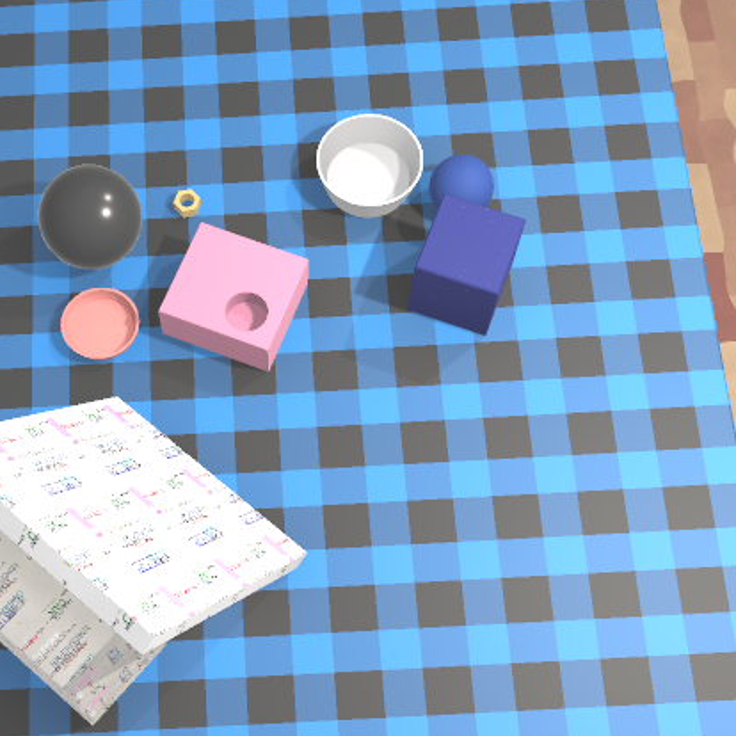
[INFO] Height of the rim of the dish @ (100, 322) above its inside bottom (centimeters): 0.8
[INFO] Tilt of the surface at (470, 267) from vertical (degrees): 90
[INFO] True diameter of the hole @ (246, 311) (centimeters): 2.8
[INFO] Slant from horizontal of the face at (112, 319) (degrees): 0
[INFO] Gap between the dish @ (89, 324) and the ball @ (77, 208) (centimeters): 1.2
